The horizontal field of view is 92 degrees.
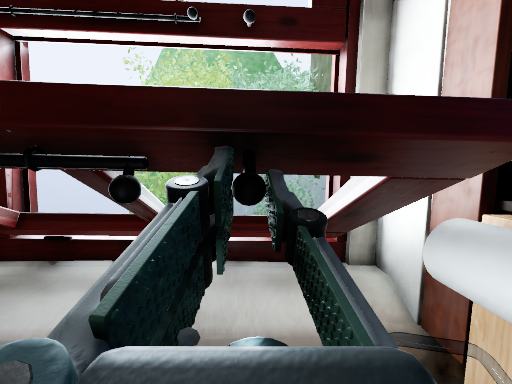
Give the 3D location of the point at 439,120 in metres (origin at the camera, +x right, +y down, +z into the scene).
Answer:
(0.132, -0.051, 0.179)

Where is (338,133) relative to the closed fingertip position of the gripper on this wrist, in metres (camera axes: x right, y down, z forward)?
(0.062, -0.044, -0.004)

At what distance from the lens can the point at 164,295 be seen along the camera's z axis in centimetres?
8.0

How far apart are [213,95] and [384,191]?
0.716 ft

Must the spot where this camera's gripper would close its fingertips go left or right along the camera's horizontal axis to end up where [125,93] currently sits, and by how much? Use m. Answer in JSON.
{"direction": "left", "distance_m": 0.086}

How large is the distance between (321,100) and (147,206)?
0.297 meters

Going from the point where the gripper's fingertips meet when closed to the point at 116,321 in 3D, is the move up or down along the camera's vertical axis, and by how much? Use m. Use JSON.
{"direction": "down", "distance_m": 0.025}

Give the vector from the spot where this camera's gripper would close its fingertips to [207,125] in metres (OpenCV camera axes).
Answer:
(-0.028, -0.049, -0.008)

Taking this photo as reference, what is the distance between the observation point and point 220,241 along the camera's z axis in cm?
13.7

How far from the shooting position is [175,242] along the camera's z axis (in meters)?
0.086

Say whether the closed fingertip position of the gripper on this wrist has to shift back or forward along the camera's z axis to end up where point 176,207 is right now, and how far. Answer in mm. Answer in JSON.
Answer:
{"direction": "back", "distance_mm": 79}

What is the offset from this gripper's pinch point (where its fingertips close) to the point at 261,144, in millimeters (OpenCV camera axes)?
(9, -39, 8)

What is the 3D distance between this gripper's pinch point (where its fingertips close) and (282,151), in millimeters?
47

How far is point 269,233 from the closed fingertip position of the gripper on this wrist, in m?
0.383

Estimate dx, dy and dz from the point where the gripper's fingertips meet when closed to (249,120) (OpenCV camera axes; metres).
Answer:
(0.000, -0.053, -0.005)

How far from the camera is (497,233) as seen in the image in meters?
0.257

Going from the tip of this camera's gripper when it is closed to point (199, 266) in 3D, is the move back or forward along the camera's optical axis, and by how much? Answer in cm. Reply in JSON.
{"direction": "back", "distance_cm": 5.5}

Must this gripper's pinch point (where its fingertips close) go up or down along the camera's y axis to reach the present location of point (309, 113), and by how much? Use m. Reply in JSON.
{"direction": "up", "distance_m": 0.059}

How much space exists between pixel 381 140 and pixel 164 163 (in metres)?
0.173

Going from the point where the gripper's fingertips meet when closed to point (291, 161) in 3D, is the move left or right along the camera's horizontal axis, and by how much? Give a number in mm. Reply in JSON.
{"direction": "right", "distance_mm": 35}
